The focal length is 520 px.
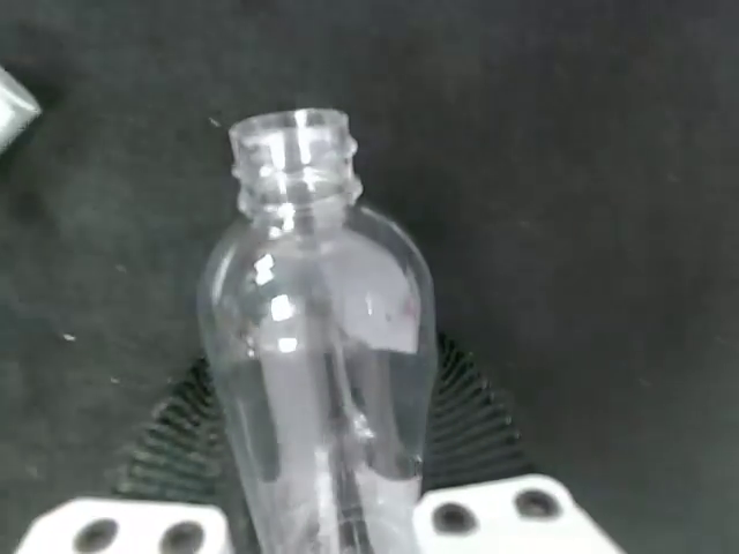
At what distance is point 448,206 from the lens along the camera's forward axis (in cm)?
12.7

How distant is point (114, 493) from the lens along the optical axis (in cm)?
8.1

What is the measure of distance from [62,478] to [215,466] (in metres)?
0.06

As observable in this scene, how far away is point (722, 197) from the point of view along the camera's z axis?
0.452 ft

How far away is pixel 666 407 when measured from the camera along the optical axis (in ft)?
0.49

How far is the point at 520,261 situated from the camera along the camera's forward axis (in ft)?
0.43

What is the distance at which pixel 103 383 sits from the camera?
124 millimetres

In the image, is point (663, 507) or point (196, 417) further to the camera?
point (663, 507)

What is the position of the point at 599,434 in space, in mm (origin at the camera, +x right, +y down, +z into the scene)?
(62, 44, 146)

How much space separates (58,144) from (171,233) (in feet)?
0.10

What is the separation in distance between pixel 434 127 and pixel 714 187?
7.7cm

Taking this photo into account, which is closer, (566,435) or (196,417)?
(196,417)

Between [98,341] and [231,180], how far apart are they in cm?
4.9

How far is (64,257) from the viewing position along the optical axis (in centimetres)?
11.8

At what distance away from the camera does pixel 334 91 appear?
0.388ft

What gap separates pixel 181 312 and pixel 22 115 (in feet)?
0.17

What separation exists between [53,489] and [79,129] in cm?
8.7

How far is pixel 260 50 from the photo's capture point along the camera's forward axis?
115mm

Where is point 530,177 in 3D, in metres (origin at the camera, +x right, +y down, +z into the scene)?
(0.037, -0.025, 0.129)

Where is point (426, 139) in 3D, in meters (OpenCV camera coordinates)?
(0.011, -0.033, 0.123)
